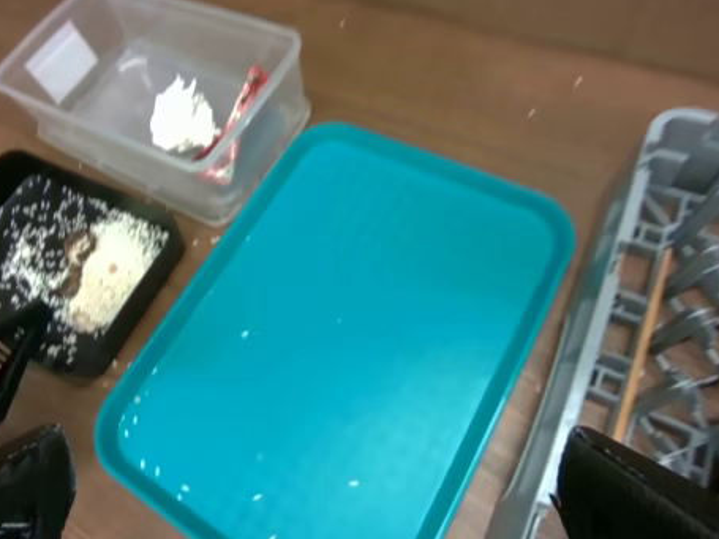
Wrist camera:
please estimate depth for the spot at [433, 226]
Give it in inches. ~20.0 in
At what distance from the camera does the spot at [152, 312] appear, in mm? ~495 mm
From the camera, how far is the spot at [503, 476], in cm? ~40.7 cm
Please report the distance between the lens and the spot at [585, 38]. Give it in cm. ~57.7 cm
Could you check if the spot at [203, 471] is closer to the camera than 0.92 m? Yes
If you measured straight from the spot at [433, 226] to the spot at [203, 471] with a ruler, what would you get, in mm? ~306 mm
